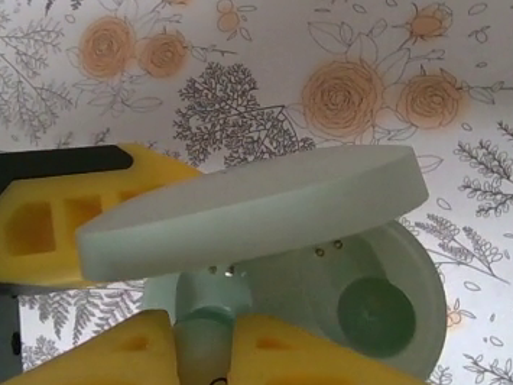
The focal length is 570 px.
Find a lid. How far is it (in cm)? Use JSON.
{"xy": [321, 196], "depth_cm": 7.6}
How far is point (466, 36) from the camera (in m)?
0.265
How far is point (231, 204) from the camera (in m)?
0.079
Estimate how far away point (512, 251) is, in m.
0.241
